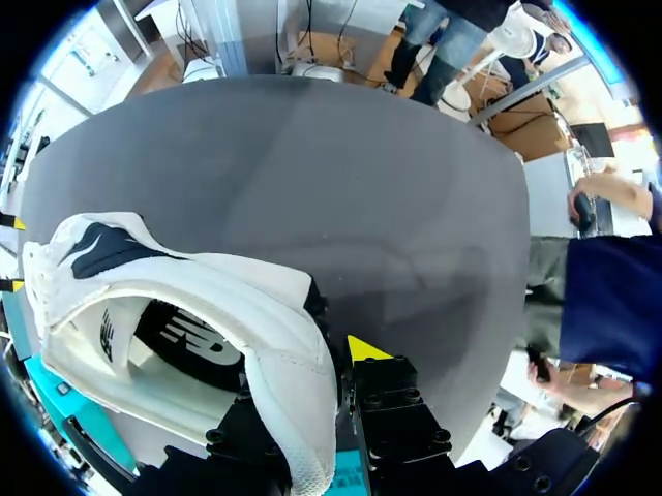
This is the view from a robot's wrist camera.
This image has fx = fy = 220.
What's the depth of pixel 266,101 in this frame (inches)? About 10.0 in.
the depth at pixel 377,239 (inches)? About 11.2 in.
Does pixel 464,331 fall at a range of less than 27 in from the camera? Yes.
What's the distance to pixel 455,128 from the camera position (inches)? About 12.2 in.
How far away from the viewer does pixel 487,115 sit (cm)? About 82.4 cm.
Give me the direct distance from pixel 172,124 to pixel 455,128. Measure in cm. About 48.7 cm.
